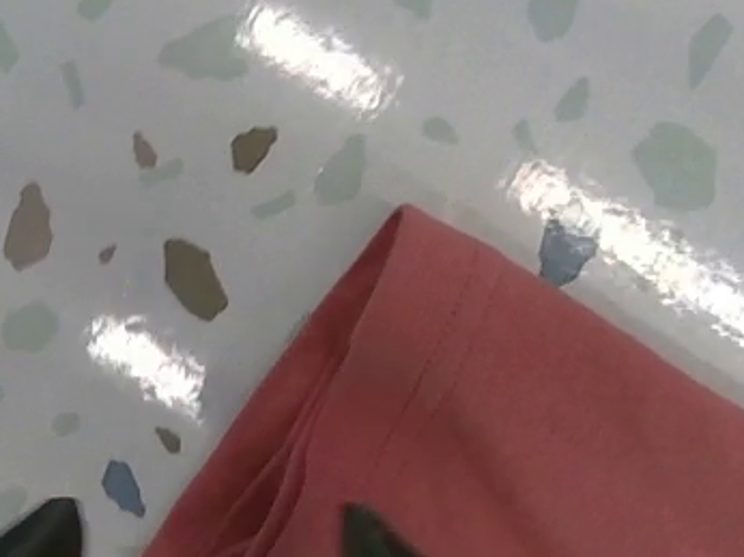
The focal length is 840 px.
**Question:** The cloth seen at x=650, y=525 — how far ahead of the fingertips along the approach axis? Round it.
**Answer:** About 0.02 m

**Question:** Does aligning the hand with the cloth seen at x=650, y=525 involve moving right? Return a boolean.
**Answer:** True

